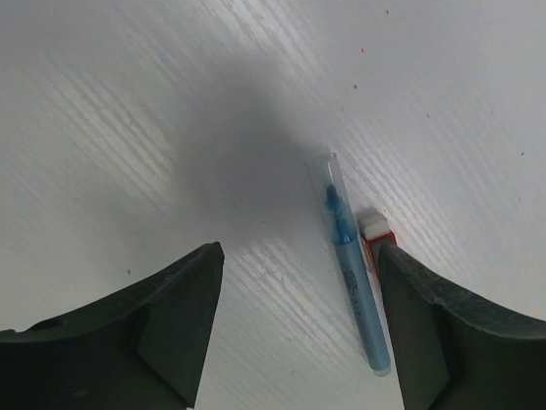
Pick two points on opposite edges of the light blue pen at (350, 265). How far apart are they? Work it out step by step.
Physical size ~ 1.1 cm
Opposite edges: (341, 268), (363, 262)
Apparent size = sqrt((363 - 341)**2 + (268 - 262)**2) = 23 px
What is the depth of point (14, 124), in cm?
13.9
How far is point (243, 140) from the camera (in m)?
0.155
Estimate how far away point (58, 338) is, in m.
0.061
